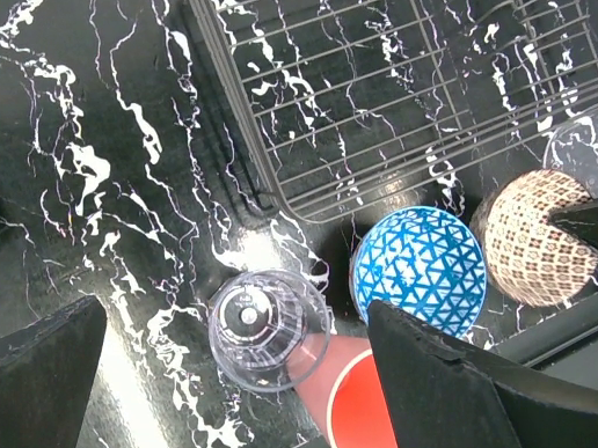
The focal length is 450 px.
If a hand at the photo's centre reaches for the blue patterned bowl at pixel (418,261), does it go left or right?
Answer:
right
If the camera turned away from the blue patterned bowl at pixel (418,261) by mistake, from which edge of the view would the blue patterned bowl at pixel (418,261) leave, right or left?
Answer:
right
